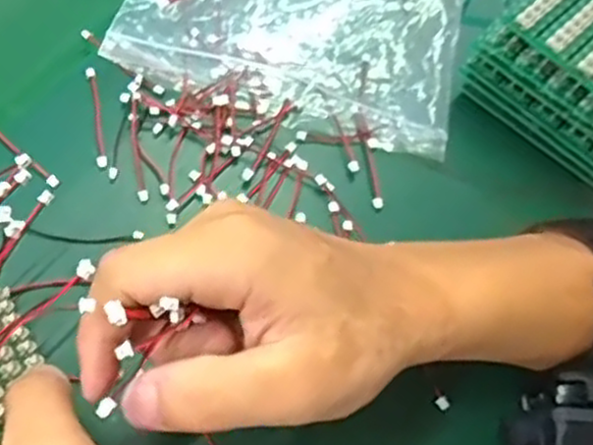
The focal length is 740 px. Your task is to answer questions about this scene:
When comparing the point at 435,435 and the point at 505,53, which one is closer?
the point at 435,435

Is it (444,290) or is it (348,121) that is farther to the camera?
(348,121)

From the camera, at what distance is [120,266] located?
0.222 m

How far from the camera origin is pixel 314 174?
359mm

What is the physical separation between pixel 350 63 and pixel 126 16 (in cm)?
11.9

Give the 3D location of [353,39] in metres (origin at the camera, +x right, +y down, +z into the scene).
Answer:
(0.030, -0.098, 0.401)

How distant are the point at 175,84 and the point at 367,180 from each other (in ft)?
0.349

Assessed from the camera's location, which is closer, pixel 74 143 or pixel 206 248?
pixel 206 248

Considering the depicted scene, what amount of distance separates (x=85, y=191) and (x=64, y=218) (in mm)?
17

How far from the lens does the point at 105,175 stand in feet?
1.120

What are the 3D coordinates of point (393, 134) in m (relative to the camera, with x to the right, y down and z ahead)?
(0.048, -0.044, 0.378)

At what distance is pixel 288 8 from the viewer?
1.326 ft

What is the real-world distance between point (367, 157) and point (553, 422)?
151 mm

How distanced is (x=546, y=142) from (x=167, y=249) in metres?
0.233

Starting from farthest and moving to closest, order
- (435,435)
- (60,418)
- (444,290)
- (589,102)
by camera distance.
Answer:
(589,102) > (435,435) > (444,290) > (60,418)

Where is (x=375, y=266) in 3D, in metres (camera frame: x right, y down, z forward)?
(0.026, 0.015, 0.256)

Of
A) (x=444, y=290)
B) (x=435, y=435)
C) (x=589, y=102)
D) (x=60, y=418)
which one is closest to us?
(x=60, y=418)

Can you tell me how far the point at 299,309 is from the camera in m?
0.226

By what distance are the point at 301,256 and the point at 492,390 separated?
0.131 meters

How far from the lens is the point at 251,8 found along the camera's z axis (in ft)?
1.314

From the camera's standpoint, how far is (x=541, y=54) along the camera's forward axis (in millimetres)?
359

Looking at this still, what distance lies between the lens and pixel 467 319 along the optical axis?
258mm

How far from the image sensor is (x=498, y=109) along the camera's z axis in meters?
0.386
